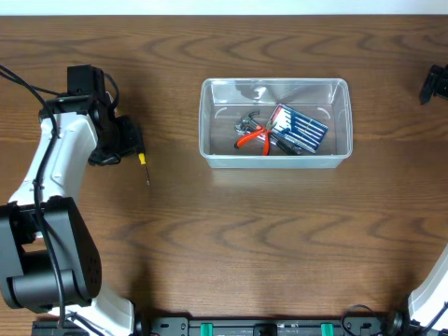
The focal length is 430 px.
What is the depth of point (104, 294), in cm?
59.8
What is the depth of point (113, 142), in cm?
74.7
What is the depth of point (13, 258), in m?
0.45
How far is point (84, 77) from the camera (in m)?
0.68
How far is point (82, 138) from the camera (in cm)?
57.6
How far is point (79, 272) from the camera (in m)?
0.46
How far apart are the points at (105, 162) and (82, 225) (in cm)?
33.8
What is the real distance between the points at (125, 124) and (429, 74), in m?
0.57
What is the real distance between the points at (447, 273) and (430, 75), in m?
0.37
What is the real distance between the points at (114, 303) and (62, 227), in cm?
23.9
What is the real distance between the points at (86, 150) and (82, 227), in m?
0.14
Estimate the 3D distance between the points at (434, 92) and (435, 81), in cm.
3.6
